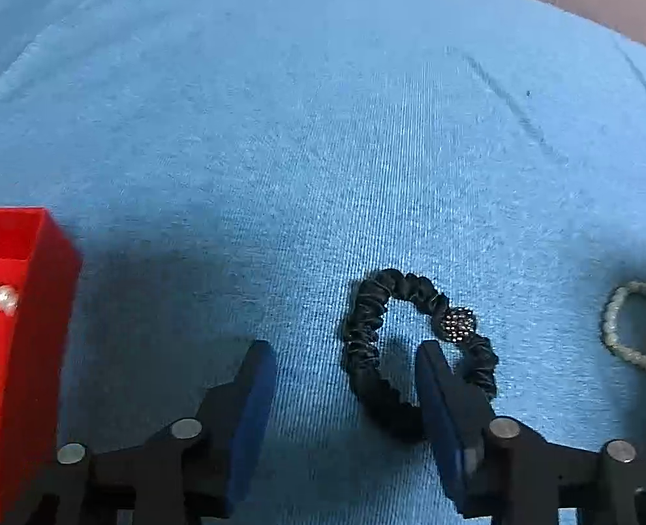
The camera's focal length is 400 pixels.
distance from camera to the black ruffled fabric scrunchie @ x=382, y=334: 5.3 inches.
spatial distance the spot at pixel x=303, y=24 to the open red box @ x=49, y=282: 8.1 inches.
dist the spot at pixel x=149, y=514 to the black ruffled fabric scrunchie @ x=382, y=334: 3.8 inches.
the spot at pixel x=340, y=347 depth from viewpoint: 5.2 inches.
